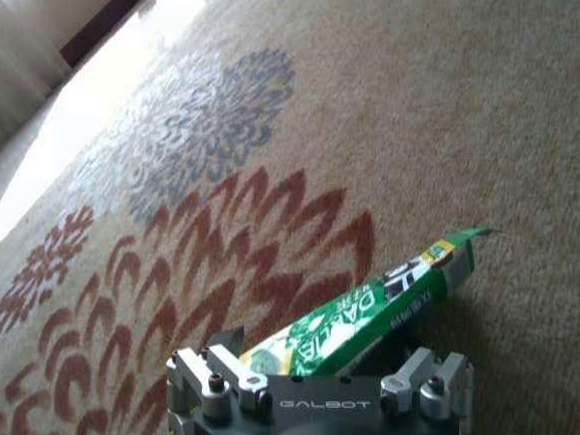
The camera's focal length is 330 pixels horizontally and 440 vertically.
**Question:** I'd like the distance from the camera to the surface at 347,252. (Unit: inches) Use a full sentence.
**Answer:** The distance between the lens and the surface at 347,252 is 10.3 inches.

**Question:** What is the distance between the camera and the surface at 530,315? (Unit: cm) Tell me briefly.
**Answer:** The surface at 530,315 is at a depth of 17.8 centimetres.

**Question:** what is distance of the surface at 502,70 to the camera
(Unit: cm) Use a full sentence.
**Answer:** In this image, the depth of the surface at 502,70 is roughly 27.7 centimetres.

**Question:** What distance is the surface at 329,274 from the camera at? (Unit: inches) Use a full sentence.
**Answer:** In camera coordinates, the surface at 329,274 has a depth of 10.1 inches.

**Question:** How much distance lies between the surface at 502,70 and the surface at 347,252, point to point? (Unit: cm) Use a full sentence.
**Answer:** The 3D distance between the surface at 502,70 and the surface at 347,252 comes to 17.9 centimetres.

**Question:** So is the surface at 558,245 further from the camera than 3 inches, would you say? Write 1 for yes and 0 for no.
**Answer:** 1

